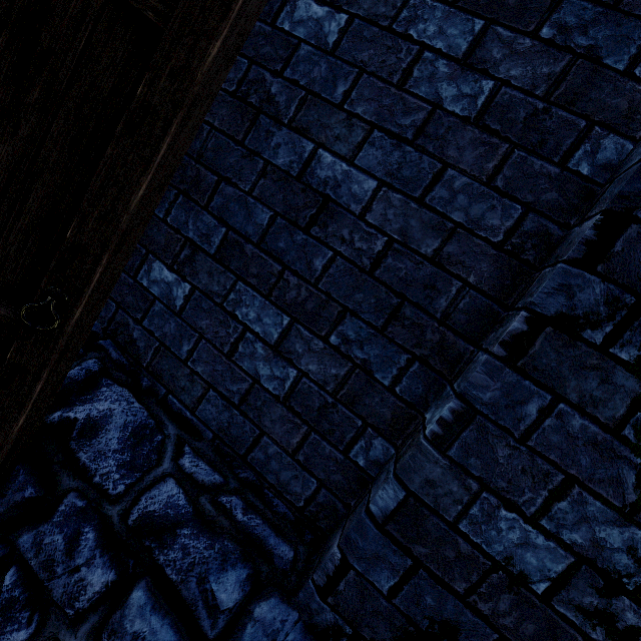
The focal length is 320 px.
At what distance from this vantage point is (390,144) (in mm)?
1436

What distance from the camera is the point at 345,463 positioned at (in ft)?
4.91

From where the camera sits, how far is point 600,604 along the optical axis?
979 millimetres

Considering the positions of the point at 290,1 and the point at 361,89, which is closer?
the point at 361,89

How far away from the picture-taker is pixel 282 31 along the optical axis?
1578mm

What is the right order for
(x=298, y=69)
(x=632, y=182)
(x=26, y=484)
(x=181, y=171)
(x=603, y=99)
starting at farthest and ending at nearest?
(x=181, y=171) > (x=298, y=69) > (x=26, y=484) > (x=603, y=99) > (x=632, y=182)

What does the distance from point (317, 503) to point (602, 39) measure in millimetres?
2243

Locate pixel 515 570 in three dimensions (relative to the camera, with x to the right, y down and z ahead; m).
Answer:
(0.63, 0.81, 1.04)

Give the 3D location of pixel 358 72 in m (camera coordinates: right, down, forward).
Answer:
(0.17, -1.14, 1.47)

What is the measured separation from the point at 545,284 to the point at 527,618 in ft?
3.54

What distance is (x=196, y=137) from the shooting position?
1719 millimetres

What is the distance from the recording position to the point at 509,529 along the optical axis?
1.05 m

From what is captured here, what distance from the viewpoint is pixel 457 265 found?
1358 millimetres

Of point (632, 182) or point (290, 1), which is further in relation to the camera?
point (290, 1)

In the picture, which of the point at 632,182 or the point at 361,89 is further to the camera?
the point at 361,89

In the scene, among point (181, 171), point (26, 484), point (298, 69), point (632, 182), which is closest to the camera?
point (632, 182)

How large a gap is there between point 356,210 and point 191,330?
105 centimetres

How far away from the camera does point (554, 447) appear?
1.01m

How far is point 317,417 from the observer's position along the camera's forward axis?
1.53 meters

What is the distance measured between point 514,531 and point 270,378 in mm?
1114

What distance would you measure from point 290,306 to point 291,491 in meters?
0.90

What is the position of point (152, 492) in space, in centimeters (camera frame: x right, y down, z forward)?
(-74, 76, 142)

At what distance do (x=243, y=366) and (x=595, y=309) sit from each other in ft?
4.68
